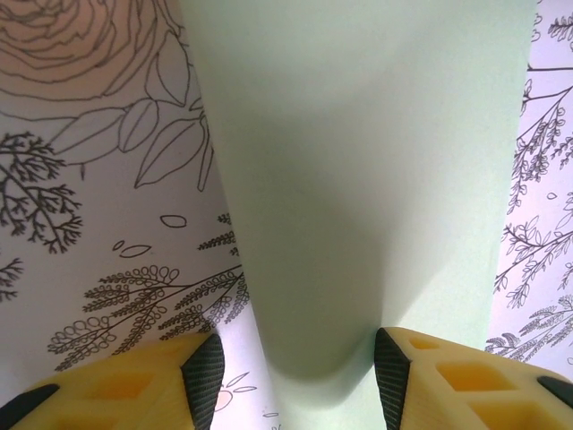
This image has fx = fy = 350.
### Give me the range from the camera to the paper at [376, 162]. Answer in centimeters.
The paper at [376, 162] sits 8.7 centimetres from the camera.

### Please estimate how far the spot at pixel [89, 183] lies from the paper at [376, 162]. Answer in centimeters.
Taking depth into account, the spot at pixel [89, 183] and the paper at [376, 162] are 6.4 centimetres apart.

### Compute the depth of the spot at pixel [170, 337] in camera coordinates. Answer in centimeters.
The spot at pixel [170, 337] is at a depth of 8.5 centimetres.

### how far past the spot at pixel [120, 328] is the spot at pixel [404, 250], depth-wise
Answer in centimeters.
The additional distance from the camera to the spot at pixel [404, 250], beyond the spot at pixel [120, 328], is 2.2 centimetres.

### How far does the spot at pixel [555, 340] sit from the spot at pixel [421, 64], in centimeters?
The segment joining the spot at pixel [421, 64] and the spot at pixel [555, 340] has a length of 17.0 centimetres.

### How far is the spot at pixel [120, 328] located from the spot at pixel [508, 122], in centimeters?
The spot at pixel [120, 328] and the spot at pixel [508, 122] sit about 11.8 centimetres from each other.

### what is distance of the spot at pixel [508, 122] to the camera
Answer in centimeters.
The distance from the camera to the spot at pixel [508, 122] comes out to 10.2 centimetres.

